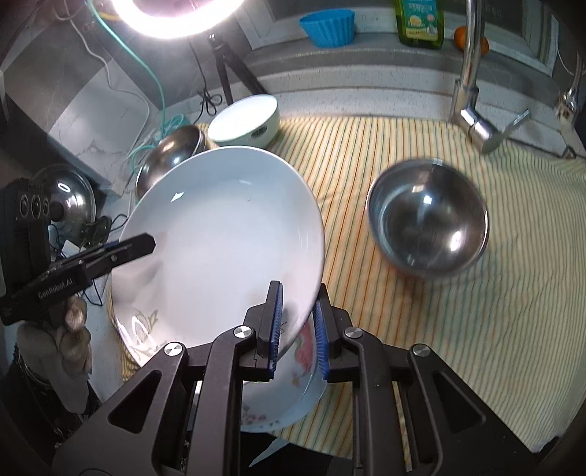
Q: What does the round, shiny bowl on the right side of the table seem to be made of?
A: It seems to be made of stainless steel.
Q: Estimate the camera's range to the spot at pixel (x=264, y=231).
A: 5.7 inches, roughly.
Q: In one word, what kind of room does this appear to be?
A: Kitchen
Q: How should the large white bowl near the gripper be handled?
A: Grip the rim gently and firmly.
